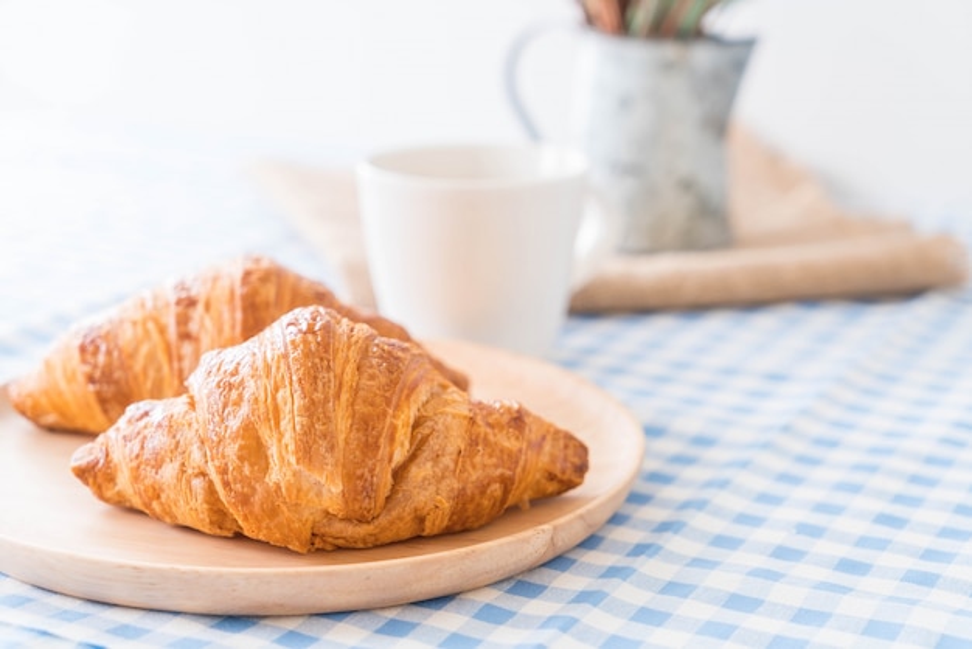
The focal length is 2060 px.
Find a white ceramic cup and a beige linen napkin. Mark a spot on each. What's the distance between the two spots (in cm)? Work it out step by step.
White ceramic cup: at (482, 241), depth ~ 85.8 cm
Beige linen napkin: at (741, 272), depth ~ 97.3 cm
Difference across the image ~ 12.3 cm
Depth difference = 97.3 - 85.8 = 11.5 cm
Total distance = sqrt(difference across the image**2 + depth difference**2) = sqrt(12.3**2 + 11.5**2) = 16.8 cm
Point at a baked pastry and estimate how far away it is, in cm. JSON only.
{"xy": [328, 446], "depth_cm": 68.0}
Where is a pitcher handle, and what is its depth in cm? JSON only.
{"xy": [514, 72], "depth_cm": 104.3}
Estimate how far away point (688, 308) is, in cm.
97.7
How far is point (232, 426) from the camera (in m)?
0.686
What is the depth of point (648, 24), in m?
0.994
